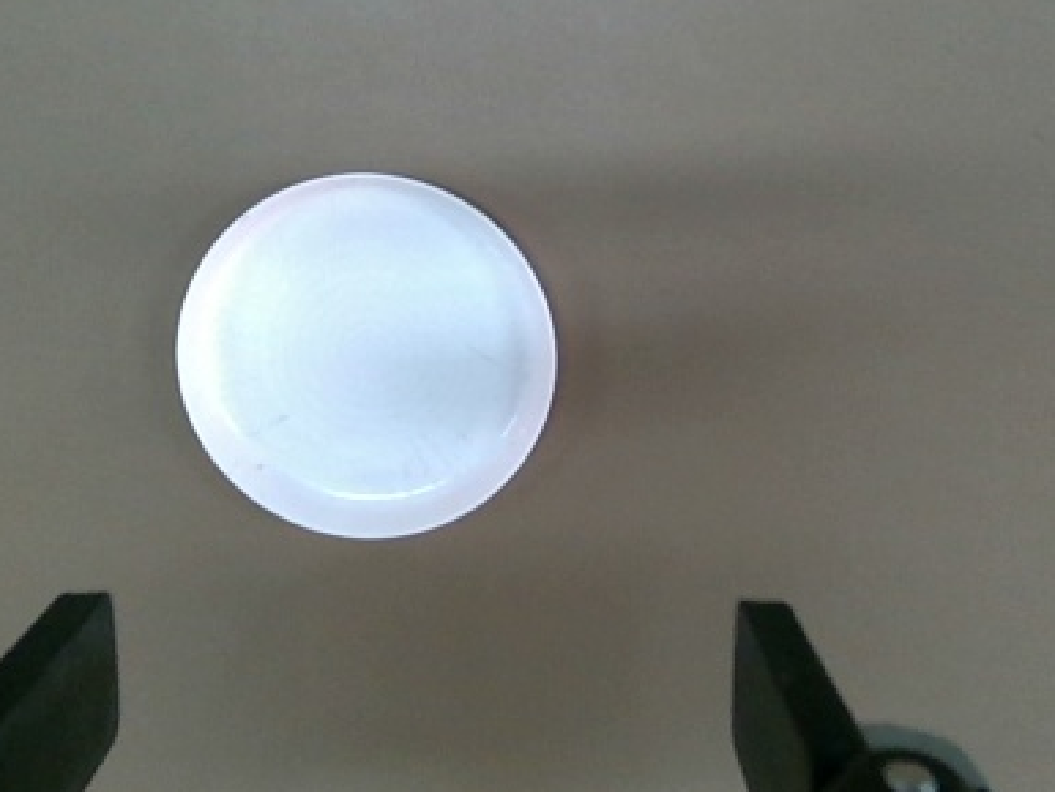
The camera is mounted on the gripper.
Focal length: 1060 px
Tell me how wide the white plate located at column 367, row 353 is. I'd say 183 mm.
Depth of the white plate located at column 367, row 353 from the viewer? Its depth is about 531 mm.
